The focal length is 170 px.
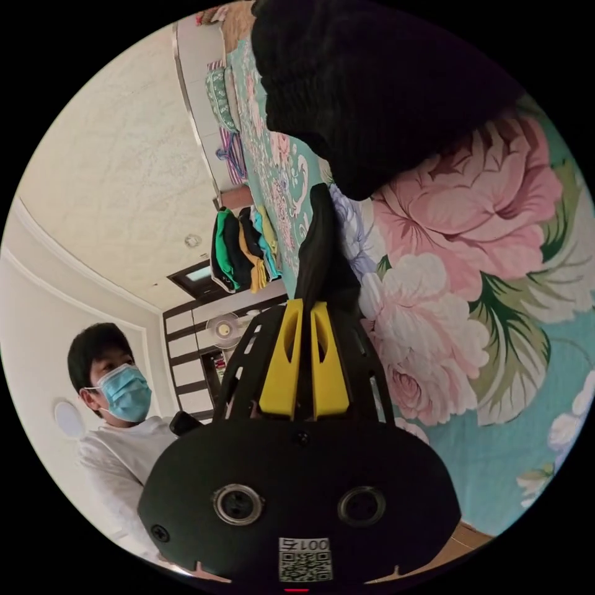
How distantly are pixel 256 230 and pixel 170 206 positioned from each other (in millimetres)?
1689

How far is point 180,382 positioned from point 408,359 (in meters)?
3.95

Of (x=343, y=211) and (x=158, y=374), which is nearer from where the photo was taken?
(x=343, y=211)

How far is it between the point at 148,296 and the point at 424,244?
428.3 cm

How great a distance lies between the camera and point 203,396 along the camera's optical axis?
9.017 feet

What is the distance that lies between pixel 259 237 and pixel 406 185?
0.91 metres

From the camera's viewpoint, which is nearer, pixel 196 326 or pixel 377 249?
pixel 377 249

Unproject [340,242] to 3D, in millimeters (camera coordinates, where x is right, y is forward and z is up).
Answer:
(50, 205, 75)

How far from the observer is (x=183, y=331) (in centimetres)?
315.8

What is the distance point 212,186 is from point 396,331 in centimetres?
231.5

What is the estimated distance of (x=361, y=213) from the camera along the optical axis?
0.15 meters

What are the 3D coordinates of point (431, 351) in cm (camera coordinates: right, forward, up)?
(9.5, 10.2, -3.5)

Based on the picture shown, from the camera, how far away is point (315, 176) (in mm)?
211

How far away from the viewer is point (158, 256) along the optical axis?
7.150 ft

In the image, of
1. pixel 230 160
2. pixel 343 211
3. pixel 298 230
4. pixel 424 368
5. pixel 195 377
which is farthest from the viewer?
pixel 195 377

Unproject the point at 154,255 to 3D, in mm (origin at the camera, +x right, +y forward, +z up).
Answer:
(-2287, 2114, 740)

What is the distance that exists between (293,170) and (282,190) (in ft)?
0.41

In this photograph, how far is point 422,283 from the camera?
10.2 centimetres

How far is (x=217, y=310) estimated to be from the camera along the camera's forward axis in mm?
3333

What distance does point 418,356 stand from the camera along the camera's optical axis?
0.380 ft

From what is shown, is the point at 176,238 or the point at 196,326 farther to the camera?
the point at 196,326

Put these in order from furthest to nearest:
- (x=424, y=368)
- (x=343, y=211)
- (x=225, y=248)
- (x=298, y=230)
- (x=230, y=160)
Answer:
(x=230, y=160)
(x=225, y=248)
(x=298, y=230)
(x=343, y=211)
(x=424, y=368)

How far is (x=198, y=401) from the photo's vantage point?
269.1cm
